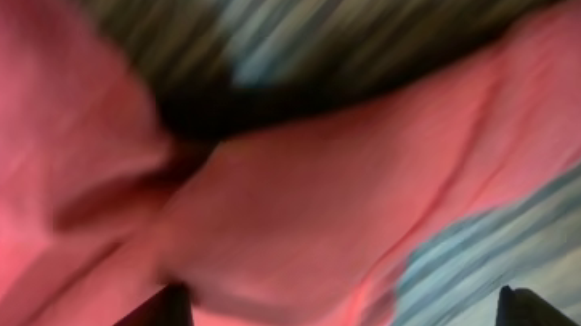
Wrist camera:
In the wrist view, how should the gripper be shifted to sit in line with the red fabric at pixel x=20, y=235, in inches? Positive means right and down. [-2.5, -0.4]
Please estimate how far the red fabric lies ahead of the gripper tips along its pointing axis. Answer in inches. 0.3
